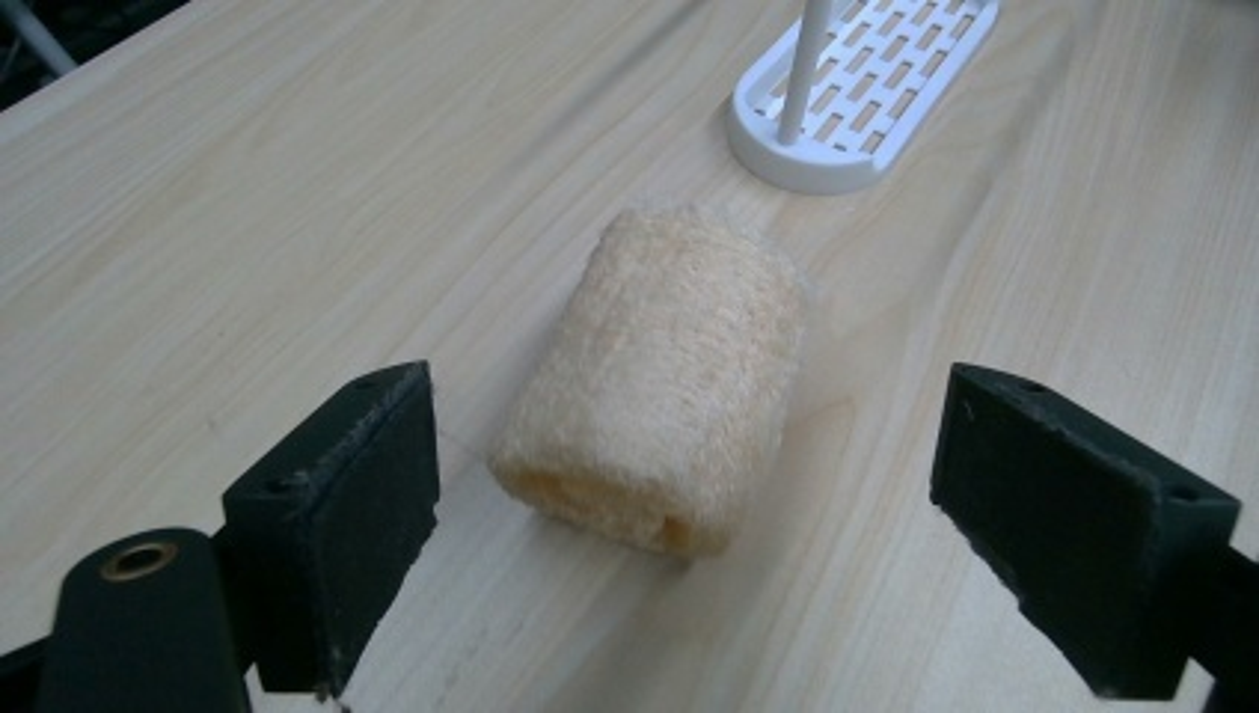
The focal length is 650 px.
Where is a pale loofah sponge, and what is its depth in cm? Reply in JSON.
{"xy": [636, 450], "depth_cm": 12.7}
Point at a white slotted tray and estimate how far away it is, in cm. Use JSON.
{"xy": [898, 43], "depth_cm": 28.3}
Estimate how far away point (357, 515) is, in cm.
7.2
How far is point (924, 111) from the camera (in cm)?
25.7
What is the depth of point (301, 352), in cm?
21.3
